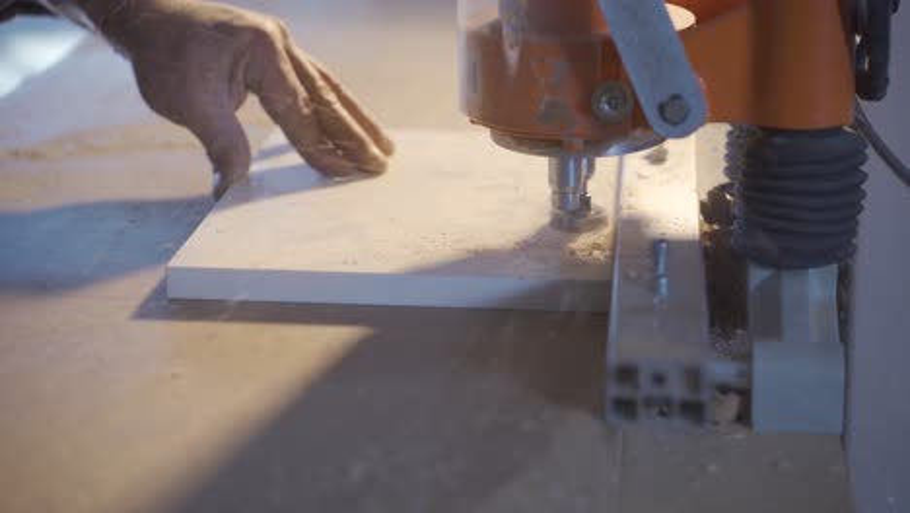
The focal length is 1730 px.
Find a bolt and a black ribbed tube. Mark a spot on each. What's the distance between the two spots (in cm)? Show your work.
Bolt: pixel (662, 269), depth ≈ 106.7 cm
Black ribbed tube: pixel (796, 195), depth ≈ 100.4 cm
Gap in the image plane ≈ 8.3 cm
Depth gap = 106.7 - 100.4 = 6.3 cm
Total distance = sqrt(gap in the image plane^2 + depth gap^2) = sqrt(8.3^2 + 6.3^2) = 10.4 cm
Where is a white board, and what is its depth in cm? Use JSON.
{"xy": [401, 232], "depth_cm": 119.2}
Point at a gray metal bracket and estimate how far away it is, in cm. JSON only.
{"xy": [664, 302], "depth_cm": 103.8}
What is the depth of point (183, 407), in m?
1.022
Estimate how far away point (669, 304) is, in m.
1.035
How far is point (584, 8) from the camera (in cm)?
102.3
